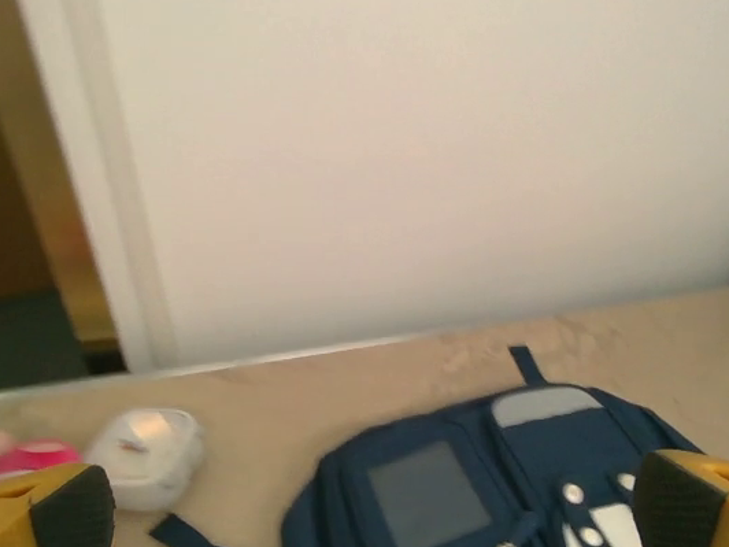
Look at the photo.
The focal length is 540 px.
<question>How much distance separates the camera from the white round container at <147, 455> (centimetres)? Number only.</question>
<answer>46.4</answer>
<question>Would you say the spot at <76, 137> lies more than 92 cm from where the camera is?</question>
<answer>No</answer>
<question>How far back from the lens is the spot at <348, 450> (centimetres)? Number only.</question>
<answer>45.3</answer>
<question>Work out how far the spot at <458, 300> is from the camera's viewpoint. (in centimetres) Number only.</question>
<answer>74.3</answer>
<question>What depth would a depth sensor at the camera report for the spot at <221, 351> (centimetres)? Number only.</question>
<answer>68.6</answer>
